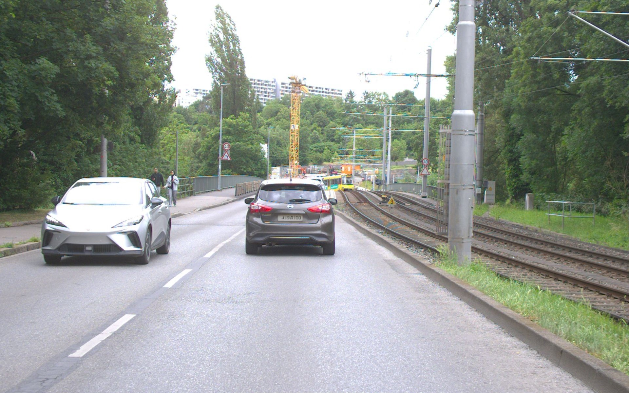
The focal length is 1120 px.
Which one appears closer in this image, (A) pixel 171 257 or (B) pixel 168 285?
(B) pixel 168 285

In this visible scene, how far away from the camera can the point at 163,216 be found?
20121 mm

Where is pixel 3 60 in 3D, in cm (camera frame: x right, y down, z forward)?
(-812, -346, 2948)

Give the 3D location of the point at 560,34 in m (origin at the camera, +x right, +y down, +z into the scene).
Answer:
(10.99, -6.94, 49.75)

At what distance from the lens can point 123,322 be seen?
11656mm

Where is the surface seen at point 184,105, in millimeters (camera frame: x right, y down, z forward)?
(-8268, -5582, 72552)

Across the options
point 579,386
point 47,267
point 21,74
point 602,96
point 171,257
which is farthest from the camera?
point 602,96

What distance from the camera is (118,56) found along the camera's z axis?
3327 centimetres

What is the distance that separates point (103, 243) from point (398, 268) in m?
5.13

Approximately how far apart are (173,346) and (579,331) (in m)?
3.67

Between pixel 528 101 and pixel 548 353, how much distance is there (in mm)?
50950

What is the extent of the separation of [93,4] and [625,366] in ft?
85.0

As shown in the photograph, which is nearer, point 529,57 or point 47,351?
point 47,351

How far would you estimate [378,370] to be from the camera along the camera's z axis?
8902 millimetres

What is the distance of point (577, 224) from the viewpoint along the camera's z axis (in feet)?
134

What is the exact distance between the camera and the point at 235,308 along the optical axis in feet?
43.0

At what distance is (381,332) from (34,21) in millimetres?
26216

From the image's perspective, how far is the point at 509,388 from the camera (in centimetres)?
819

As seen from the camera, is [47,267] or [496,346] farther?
[47,267]

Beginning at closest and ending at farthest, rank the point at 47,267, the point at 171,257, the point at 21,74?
the point at 47,267
the point at 171,257
the point at 21,74

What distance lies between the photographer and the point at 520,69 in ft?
207

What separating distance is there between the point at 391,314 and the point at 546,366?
3.46 metres

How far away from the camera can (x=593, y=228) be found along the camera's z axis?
3974cm
